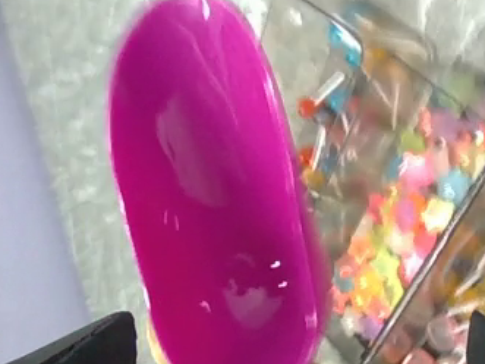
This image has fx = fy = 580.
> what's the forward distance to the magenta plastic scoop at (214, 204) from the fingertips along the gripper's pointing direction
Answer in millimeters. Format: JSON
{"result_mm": 34}
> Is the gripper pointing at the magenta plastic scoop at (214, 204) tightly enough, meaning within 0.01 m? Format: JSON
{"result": false}
